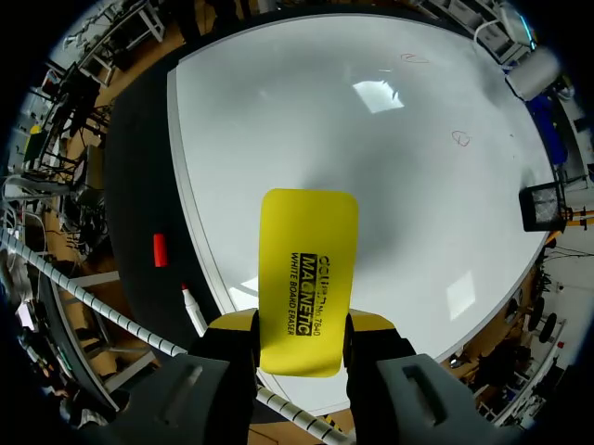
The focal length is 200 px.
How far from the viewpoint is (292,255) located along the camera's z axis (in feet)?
0.29

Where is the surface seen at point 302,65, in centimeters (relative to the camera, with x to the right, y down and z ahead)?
(0.0, -20.6, 18.7)

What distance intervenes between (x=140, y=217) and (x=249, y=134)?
0.17 metres

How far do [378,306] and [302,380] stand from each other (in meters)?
0.12

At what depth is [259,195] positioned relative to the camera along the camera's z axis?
0.18 metres

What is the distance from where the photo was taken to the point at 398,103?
0.18 meters

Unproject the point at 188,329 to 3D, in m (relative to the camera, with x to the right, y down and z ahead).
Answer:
(-0.135, 0.123, 0.182)

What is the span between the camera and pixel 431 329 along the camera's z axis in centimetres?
17.1

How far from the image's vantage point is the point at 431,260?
0.17 meters

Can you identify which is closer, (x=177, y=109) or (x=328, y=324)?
(x=328, y=324)

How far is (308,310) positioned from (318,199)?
0.05 m

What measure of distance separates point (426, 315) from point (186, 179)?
308mm

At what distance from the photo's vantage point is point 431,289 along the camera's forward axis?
0.17 meters

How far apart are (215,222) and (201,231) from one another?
0.02 metres

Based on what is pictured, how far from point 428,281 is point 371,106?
8.07 inches

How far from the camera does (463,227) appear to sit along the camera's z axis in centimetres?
17.5

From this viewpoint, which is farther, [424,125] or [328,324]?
[424,125]

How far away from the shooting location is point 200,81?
0.19 meters

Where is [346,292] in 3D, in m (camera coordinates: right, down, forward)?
(0.021, 0.031, 0.086)

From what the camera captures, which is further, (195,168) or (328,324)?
(195,168)

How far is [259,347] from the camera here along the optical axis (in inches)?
3.22
